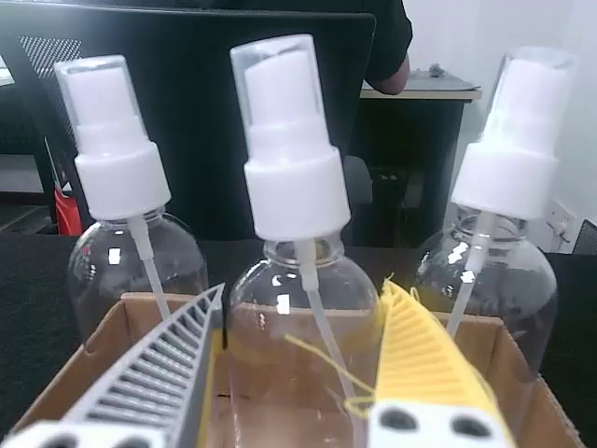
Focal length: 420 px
1. Camera-to-spot at pixel (510, 130) range? Measure in mm. No need to be exact.
About 119 mm.
2. Find the distance between the spot at pixel (18, 60) and the spot at pixel (545, 75). Measure in mm. No need to be exact.
About 598 mm.
3. the depth at the spot at pixel (545, 75)? Measure in mm. No need to be exact.
About 112 mm.
4. How far away does the spot at pixel (154, 276) sit from the point where this was shot? Measure in mm. No need to be exact.
About 140 mm.
